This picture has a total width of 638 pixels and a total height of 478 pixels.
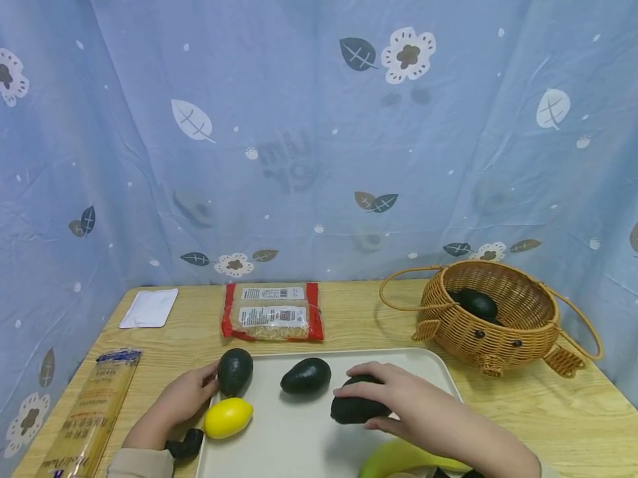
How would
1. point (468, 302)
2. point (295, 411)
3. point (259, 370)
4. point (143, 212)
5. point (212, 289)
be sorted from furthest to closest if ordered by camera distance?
point (212, 289), point (468, 302), point (143, 212), point (259, 370), point (295, 411)

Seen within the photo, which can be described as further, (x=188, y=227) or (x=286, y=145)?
(x=188, y=227)

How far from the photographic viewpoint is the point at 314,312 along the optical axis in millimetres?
668

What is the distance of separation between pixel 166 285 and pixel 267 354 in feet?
1.141

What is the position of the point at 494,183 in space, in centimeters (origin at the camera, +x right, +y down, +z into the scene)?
(35.3, -12.5, 64.2)

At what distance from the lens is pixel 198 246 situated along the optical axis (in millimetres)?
692

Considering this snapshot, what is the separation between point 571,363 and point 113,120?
34.43 inches

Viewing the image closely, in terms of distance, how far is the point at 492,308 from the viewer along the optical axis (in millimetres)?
661

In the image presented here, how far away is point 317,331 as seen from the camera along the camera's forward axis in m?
0.640

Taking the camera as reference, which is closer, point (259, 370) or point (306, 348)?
point (259, 370)

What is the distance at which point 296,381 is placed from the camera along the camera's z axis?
1.694 feet

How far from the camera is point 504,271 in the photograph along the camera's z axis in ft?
2.204

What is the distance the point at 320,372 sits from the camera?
0.533 meters

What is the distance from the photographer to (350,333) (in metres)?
0.671

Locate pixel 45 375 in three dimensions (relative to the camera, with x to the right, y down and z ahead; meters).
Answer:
(-0.451, 0.249, 0.490)

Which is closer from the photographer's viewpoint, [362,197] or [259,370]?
[259,370]

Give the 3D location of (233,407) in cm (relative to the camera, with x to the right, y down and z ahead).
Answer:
(-13.7, 29.8, 48.7)

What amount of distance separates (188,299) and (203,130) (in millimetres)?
440

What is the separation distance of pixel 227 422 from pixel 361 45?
2.177 ft

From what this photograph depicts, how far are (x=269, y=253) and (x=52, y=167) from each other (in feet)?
1.430

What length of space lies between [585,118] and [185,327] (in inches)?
35.16

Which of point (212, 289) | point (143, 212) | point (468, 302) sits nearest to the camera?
point (143, 212)

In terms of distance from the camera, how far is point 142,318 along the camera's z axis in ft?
2.171
